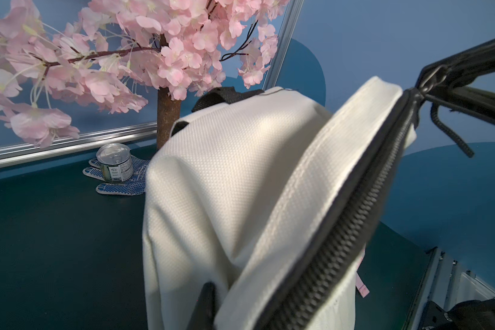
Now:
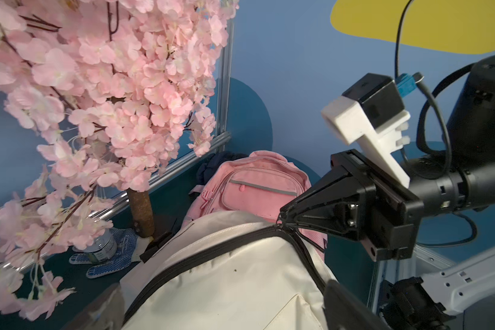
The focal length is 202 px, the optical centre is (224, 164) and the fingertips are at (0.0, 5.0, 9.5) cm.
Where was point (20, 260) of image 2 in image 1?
[24, 65]
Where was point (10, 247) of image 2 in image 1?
[17, 50]
